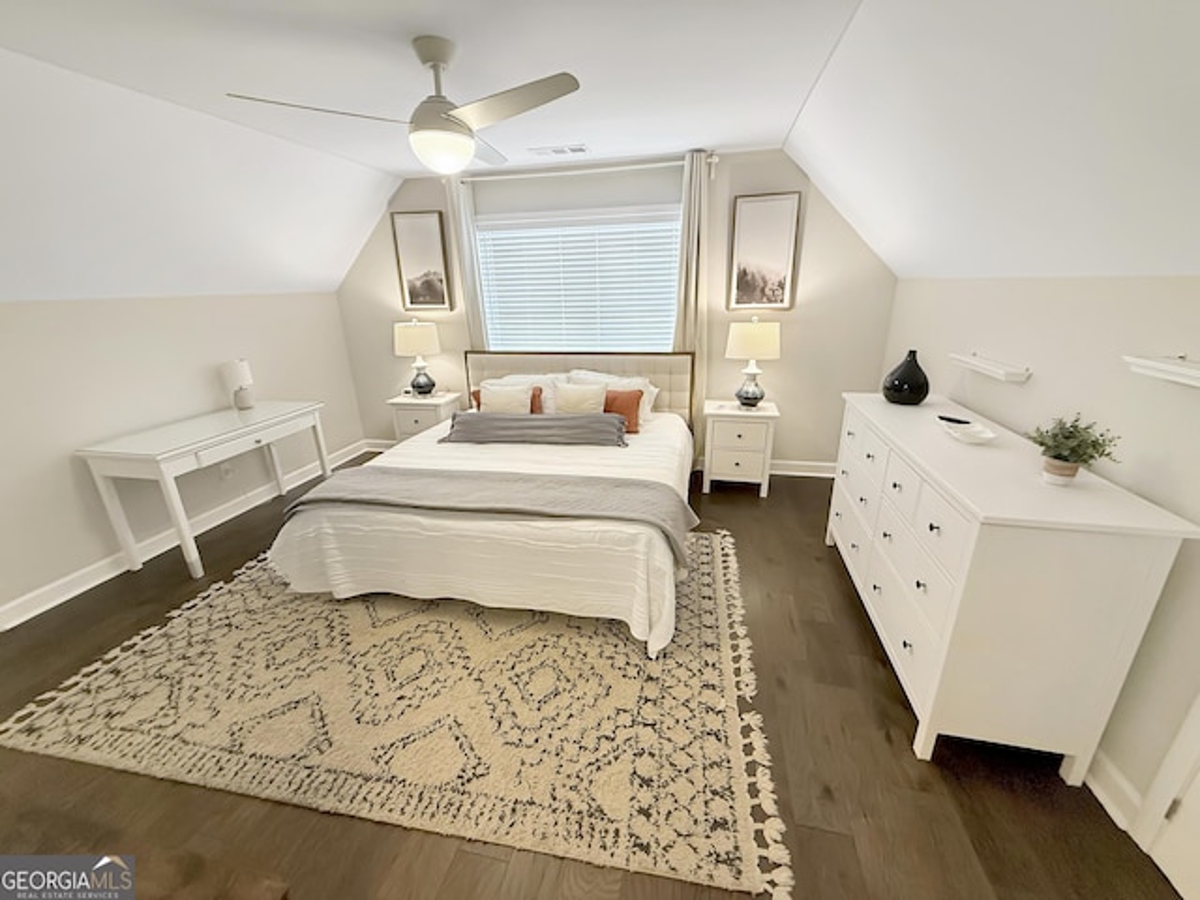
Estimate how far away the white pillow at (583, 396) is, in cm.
354.5
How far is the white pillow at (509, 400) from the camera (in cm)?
362.7
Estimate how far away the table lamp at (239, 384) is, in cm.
346.9
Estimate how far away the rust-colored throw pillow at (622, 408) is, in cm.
350.0
